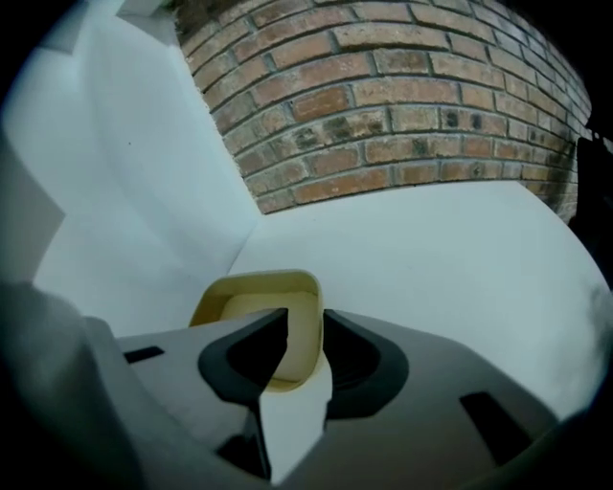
From the viewpoint of this photo, pixel <230, 137> is 0.27 m away.
Looking through the camera, pixel <373, 144> is about 0.25 m away.
The scene depth at pixel <235, 228> is 0.33 m.
From the viewpoint of this photo, pixel <396, 231> is 0.22 m away.
The z-distance from the camera to pixel <319, 181> is 0.32 m.
Subtracting the depth of pixel <240, 284> from that of pixel <223, 226> gives 0.13 m.
